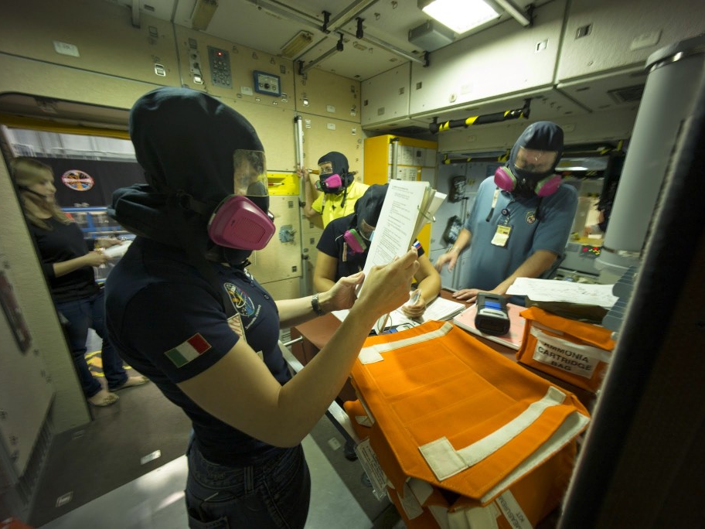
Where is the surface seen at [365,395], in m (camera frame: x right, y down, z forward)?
(0.04, 0.39, 0.77)

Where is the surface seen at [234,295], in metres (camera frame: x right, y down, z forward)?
(-0.35, 0.10, 0.81)

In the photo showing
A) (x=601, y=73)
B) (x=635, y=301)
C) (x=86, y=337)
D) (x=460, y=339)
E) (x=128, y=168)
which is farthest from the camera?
(x=128, y=168)

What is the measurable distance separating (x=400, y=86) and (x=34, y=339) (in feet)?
14.8

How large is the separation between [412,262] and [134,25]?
3.40 metres

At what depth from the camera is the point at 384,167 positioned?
13.1 feet

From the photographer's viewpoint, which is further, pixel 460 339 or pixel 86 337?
pixel 86 337

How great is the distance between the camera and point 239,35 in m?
2.85

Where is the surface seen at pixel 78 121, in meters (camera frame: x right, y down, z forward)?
(-2.66, -1.39, 2.74)

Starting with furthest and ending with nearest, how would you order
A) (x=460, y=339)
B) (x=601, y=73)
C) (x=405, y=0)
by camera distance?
(x=405, y=0) → (x=601, y=73) → (x=460, y=339)

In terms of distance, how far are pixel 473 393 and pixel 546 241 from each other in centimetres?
170

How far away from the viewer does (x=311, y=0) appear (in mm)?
2274

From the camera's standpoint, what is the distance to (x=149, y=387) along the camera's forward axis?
3.12m

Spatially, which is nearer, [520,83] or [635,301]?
[635,301]

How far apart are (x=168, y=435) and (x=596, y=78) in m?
4.60

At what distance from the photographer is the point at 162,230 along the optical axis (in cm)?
72

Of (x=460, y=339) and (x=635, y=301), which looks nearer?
(x=635, y=301)

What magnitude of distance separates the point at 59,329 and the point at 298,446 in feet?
8.81

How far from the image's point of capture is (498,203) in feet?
7.12

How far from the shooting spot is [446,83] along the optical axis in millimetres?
2838

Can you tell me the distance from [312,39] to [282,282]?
296 cm

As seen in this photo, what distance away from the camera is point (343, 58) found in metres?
3.24

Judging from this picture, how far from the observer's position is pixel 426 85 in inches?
120
